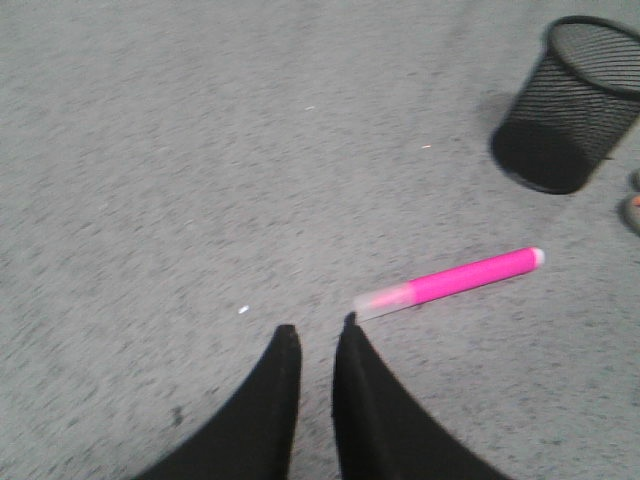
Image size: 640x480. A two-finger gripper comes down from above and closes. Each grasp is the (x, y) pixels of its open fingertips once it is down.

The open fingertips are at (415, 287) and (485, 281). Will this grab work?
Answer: No

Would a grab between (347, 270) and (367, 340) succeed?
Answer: No

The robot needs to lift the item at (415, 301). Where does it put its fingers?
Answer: [[436, 259], [466, 310]]

